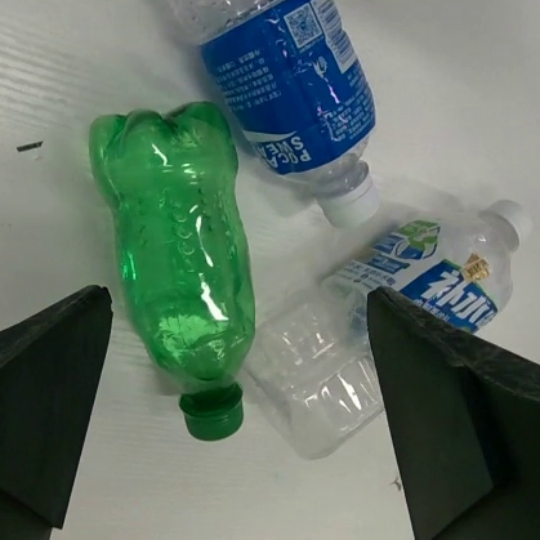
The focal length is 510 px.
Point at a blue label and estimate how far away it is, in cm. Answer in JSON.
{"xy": [288, 72], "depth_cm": 20.6}
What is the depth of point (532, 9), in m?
0.341
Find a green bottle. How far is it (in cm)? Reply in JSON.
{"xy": [165, 172], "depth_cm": 19.8}
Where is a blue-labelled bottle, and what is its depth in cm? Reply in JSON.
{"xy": [248, 1], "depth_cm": 20.0}
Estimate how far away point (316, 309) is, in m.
0.270
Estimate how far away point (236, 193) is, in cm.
27.1
